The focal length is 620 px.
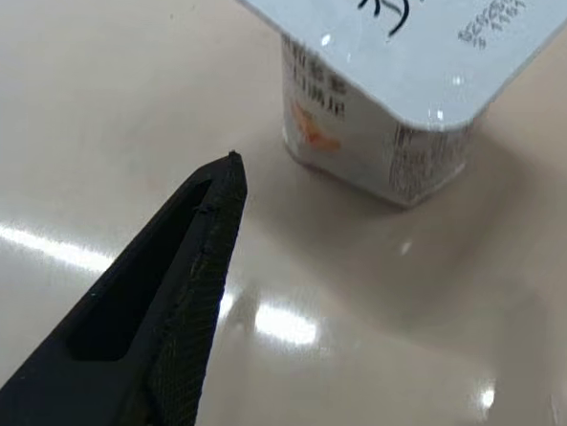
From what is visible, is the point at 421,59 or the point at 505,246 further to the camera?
the point at 505,246

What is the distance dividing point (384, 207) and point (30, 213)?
89 millimetres

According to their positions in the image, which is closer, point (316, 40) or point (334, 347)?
point (316, 40)

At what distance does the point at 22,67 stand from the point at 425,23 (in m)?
0.12

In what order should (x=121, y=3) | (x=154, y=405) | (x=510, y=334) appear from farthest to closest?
(x=121, y=3) > (x=510, y=334) > (x=154, y=405)

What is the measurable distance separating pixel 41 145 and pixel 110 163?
0.02m

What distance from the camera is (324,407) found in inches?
5.73

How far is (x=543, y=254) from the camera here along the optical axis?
0.530 feet

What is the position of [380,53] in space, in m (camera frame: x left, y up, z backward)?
(-0.018, 0.030, -0.117)

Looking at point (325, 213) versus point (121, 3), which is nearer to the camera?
point (325, 213)

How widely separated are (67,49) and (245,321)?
0.10 m

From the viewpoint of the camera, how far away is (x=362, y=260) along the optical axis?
16.2cm

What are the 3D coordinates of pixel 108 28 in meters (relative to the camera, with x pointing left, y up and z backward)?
(0.050, 0.055, -0.198)

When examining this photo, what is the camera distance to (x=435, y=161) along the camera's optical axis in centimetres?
15.5

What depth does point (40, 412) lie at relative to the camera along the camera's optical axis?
75mm

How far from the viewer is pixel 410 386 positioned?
0.15m

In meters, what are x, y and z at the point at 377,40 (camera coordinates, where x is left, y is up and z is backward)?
(-0.018, 0.033, -0.118)

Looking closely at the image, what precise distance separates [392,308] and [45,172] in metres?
0.10

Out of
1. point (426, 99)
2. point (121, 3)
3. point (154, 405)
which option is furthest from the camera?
point (121, 3)

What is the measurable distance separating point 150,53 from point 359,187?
0.245 feet

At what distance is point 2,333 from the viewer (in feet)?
0.51

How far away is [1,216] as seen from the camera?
0.17 meters

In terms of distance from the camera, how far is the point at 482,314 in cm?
15.4
